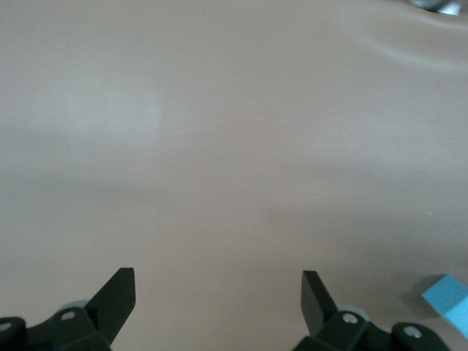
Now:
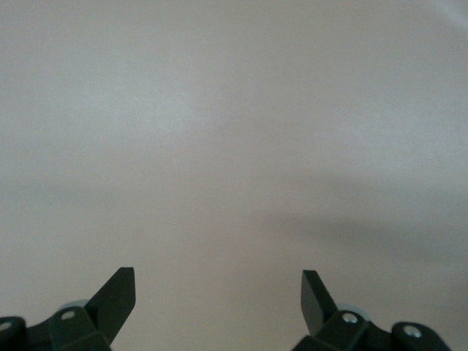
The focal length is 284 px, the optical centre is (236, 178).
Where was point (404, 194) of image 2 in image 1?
[321, 226]
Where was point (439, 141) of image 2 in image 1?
[358, 170]
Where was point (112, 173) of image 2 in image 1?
[12, 204]
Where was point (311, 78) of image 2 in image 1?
[217, 103]
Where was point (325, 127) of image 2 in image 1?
[233, 155]
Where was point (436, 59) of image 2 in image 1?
[350, 83]
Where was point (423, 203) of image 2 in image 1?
[342, 237]
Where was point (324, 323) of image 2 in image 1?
on the gripper
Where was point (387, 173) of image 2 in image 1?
[302, 205]
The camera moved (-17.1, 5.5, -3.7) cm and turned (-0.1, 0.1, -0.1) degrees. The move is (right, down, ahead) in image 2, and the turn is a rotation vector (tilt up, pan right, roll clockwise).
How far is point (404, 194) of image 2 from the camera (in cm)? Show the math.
Same point in image 1: (321, 226)
Lens distortion: small
Corrected for the turn = (321, 226) rotated by (0.1, -0.1, 0.1) degrees = (320, 226)
Disparity in x = 320 - 404 = -84 px
Pixels from centre = 320 - 236 = 84 px
Depth = (focal length * move right - pixels from centre * move ahead) / disparity = (284 * (-17.1) - 84 * (-3.7)) / (-84) = (-4856.4 - (-310.8)) / (-84) = -4545.6 / (-84) = 54.1 cm
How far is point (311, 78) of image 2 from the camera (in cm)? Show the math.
Same point in image 1: (217, 103)
Lens distortion: small
Corrected for the turn = (217, 103) rotated by (0.1, -0.1, 0.1) degrees = (217, 102)
Disparity in x = 217 - 311 = -94 px
Pixels from centre = 217 - 236 = -19 px
Depth = (focal length * move right - pixels from centre * move ahead) / disparity = (284 * (-17.1) - (-19) * (-3.7)) / (-94) = (-4856.4 - 70.3) / (-94) = -4926.7 / (-94) = 52.4 cm
